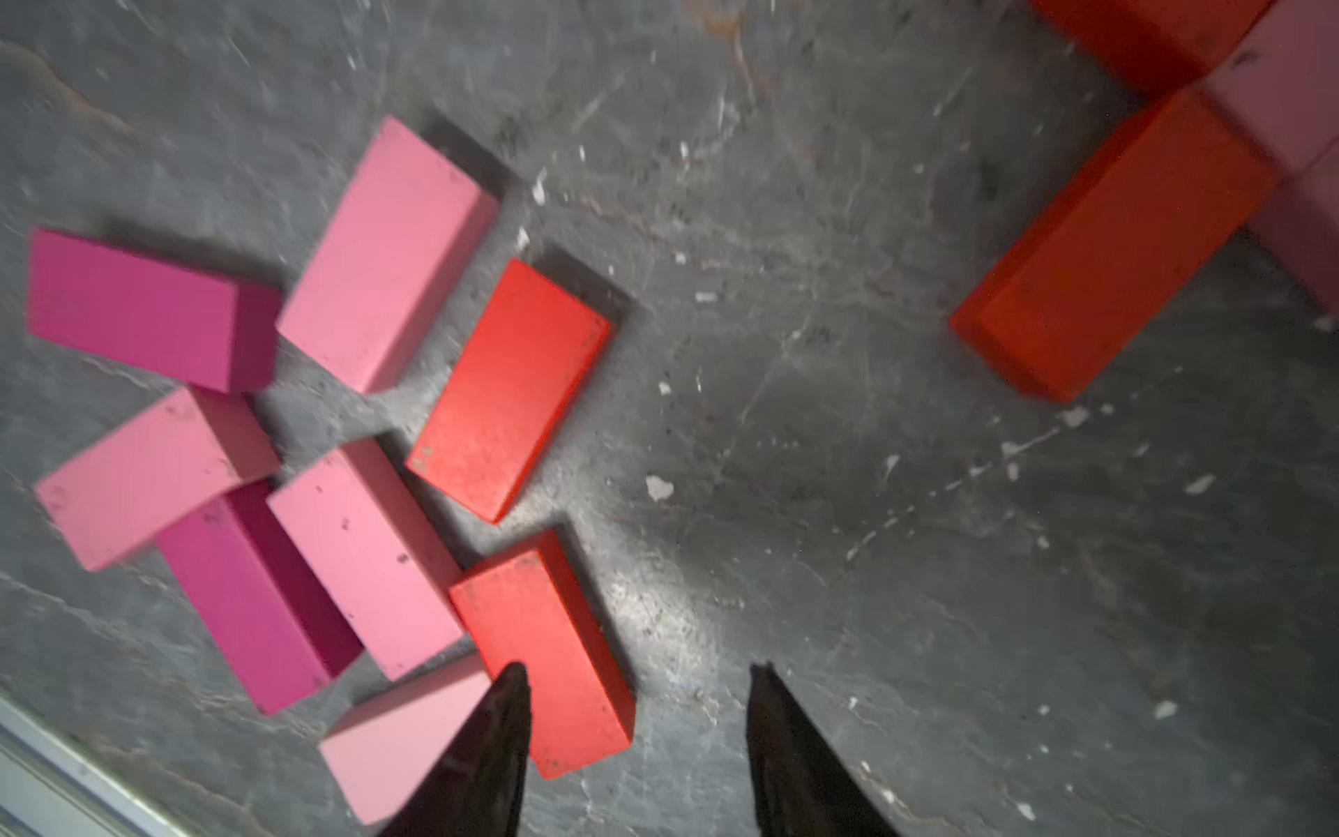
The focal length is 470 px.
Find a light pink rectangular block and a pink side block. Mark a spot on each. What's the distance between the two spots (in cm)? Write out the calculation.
Light pink rectangular block: pixel (411, 222), depth ≈ 11.8 cm
Pink side block: pixel (155, 315), depth ≈ 12.7 cm
Offset across the image ≈ 7.7 cm
Depth offset = 12.7 - 11.8 = 0.9 cm
Straight-line distance = √(offset across the image² + depth offset²) = √(7.7² + 0.9²) = 7.8 cm
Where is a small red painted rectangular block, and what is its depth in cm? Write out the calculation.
Pixel: (537, 341)
Edges: (447, 494), (564, 290)
Span in the image = √((564 - 447)² + (494 - 290)²) = 235 px
Real span ≈ 6.0 cm
Distance from the camera = focal length · real span / span in the image = 470 · 6.0 / 235 = 12.0 cm
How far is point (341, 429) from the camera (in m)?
0.14
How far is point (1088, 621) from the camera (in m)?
0.13
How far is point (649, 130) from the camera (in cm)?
12.4
